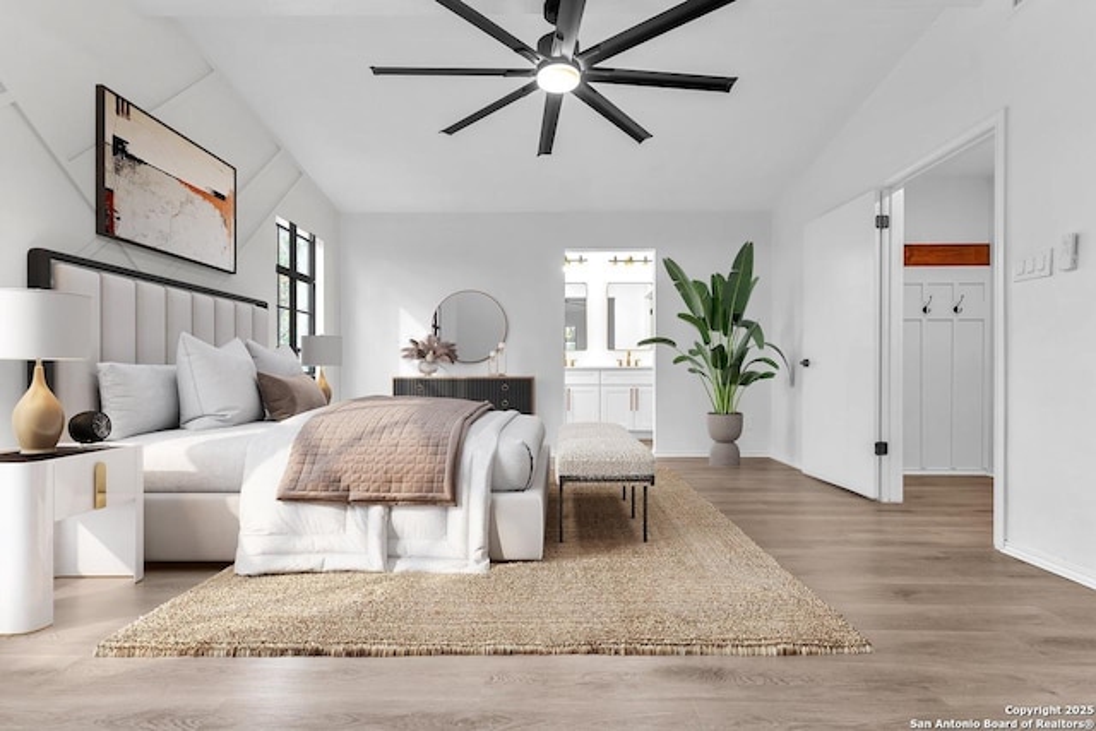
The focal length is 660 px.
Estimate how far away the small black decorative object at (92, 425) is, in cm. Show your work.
Opposite edges: (67, 426), (111, 426)
Actual size ≈ 15.5 cm
Apparent size = 111 - 67 = 44 px
Distance = focal length · actual size / apparent size = 660 · 15.5 / 44 = 232.5 cm
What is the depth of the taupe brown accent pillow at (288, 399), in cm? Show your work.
Opposite edges: (259, 396), (326, 396)
Actual size ≈ 34.6 cm
Apparent size = 326 - 259 = 67 px
Distance = focal length · actual size / apparent size = 660 · 34.6 / 67 = 340.8 cm
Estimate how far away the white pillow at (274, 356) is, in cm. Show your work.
Opposite edges: (245, 340), (303, 373)
Actual size ≈ 38.3 cm
Apparent size = √((303 - 245)² + (373 - 340)²) = 67 px
Distance = focal length · actual size / apparent size = 660 · 38.3 / 67 = 377.3 cm
